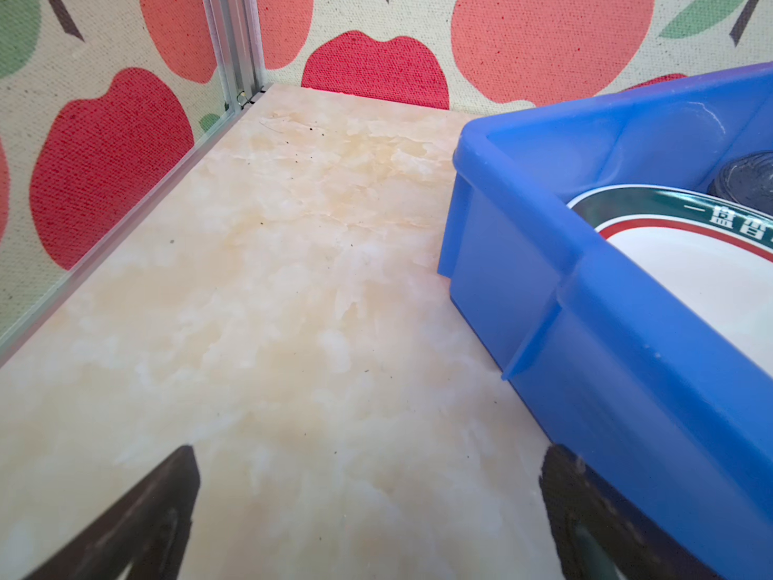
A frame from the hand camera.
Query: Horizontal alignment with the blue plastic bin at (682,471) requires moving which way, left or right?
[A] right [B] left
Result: A
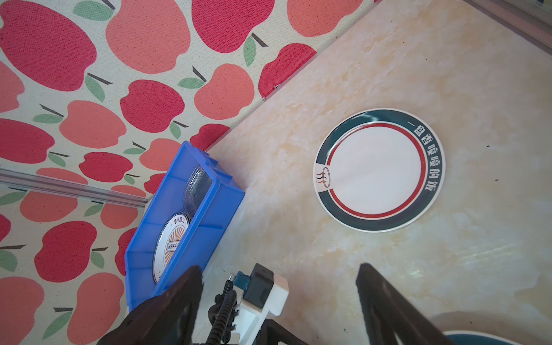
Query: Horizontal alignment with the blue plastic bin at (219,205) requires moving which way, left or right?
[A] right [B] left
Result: B
